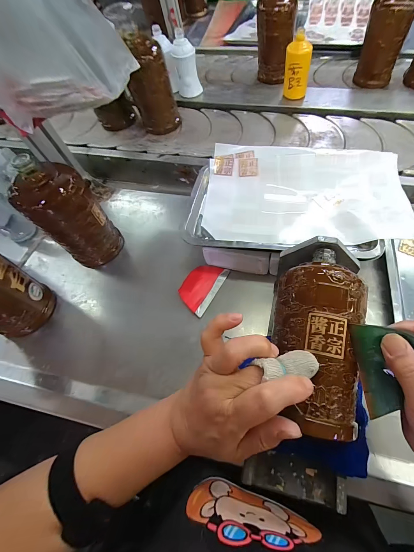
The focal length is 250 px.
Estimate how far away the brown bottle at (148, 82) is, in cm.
52.1
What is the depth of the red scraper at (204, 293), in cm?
39.8
